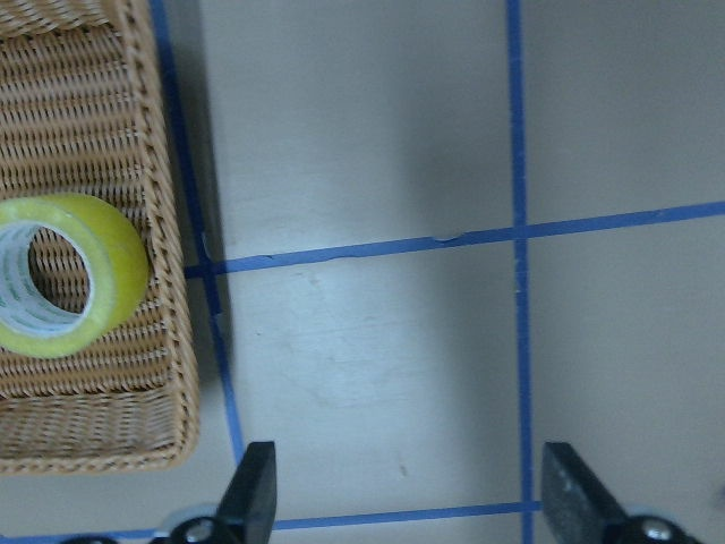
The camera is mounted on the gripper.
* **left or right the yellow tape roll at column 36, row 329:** left
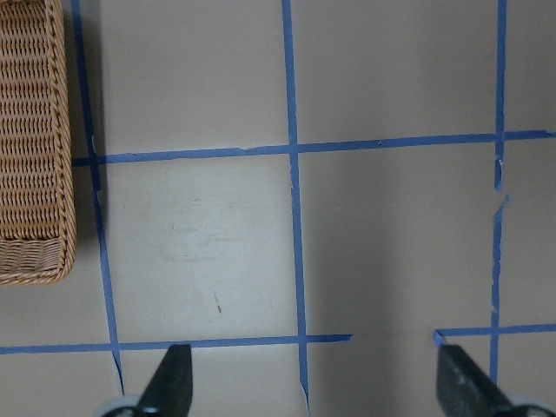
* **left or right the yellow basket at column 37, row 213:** left
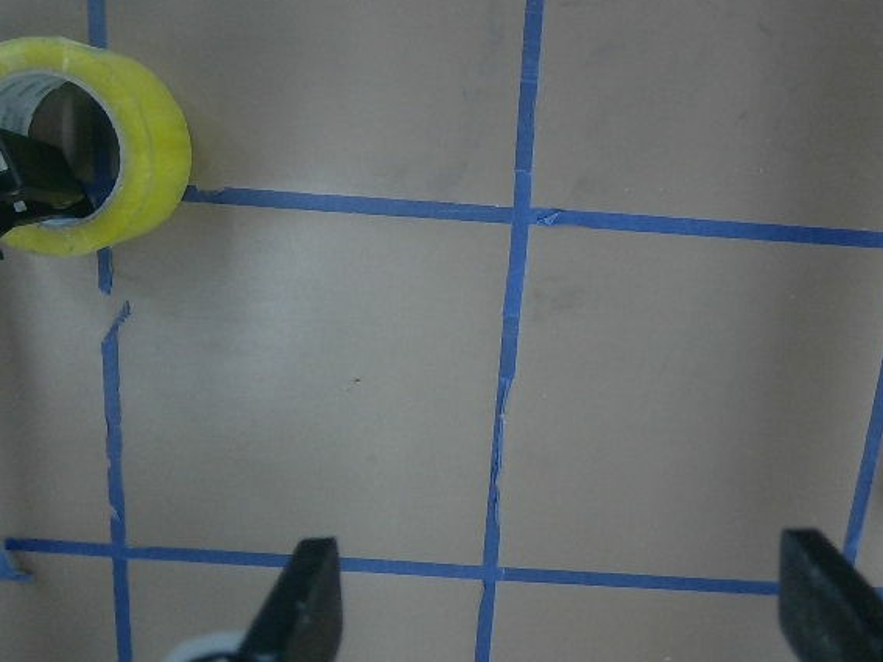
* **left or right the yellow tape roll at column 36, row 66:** left
